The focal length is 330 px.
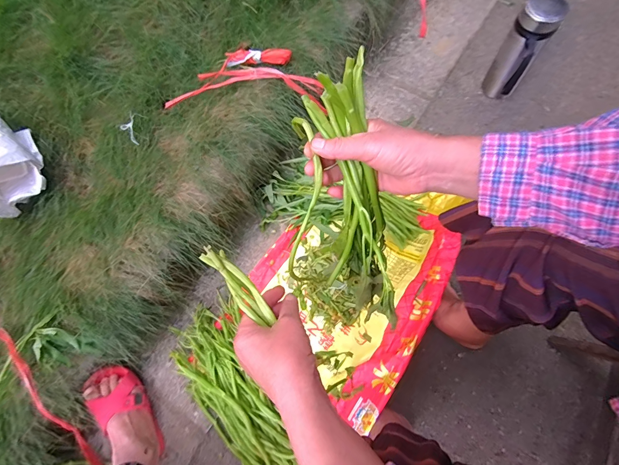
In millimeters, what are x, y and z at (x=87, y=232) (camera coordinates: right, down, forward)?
(-516, 1, 757)

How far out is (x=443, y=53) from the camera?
3.094 ft

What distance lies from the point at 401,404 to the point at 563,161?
1.944 feet

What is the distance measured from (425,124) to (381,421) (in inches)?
28.15

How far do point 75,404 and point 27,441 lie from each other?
0.087 meters

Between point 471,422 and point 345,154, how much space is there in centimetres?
64.7

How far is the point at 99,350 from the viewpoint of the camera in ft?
2.054

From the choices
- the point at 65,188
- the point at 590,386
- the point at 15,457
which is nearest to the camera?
the point at 15,457

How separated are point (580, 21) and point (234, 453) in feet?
4.627

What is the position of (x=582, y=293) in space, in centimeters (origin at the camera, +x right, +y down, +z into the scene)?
(28.6, 6.4, 34.2)

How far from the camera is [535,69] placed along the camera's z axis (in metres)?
0.884

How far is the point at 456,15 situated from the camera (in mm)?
987

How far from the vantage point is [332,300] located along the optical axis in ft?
2.429

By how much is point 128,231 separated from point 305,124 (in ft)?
1.759

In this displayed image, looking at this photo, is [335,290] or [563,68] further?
[563,68]

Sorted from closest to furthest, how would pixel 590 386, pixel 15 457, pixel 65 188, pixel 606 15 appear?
pixel 15 457 → pixel 590 386 → pixel 65 188 → pixel 606 15

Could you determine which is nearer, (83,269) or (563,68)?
(83,269)

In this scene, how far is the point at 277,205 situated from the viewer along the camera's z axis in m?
0.835

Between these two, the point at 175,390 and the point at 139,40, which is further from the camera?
the point at 139,40

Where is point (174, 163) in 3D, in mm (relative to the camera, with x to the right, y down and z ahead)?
(-321, -165, 775)

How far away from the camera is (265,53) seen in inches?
29.92

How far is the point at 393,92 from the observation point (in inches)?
36.28

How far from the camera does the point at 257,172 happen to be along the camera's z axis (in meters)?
0.766
